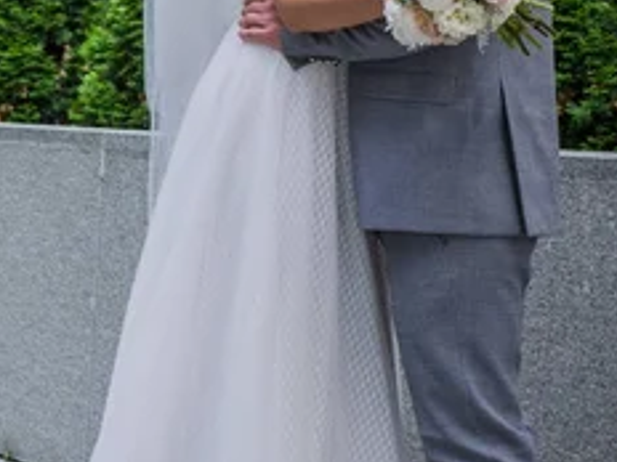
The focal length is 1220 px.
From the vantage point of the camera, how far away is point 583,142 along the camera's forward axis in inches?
172

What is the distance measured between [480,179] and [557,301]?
1192mm

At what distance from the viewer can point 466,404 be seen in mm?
2619

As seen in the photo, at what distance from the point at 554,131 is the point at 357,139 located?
45 centimetres

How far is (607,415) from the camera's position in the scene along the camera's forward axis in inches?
139

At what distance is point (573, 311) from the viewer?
365 centimetres

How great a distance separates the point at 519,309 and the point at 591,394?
0.97m

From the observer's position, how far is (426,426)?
269cm

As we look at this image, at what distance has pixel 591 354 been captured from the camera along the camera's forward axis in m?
3.59

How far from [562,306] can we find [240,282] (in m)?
1.30

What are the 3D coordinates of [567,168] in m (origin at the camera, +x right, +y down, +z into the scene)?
(0.79, -0.19, 3.71)

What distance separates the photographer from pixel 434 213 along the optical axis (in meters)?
2.61

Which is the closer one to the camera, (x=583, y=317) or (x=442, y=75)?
(x=442, y=75)

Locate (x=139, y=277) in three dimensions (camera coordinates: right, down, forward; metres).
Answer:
(-0.41, 0.11, 2.98)

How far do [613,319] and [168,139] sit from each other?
1.39 meters

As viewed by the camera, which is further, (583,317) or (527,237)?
(583,317)

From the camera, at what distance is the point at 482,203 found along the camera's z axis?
261 cm

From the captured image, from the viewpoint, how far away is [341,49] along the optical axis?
265 cm

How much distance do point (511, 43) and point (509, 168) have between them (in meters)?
0.29

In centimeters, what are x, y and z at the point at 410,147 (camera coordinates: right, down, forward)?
(22, -18, 265)
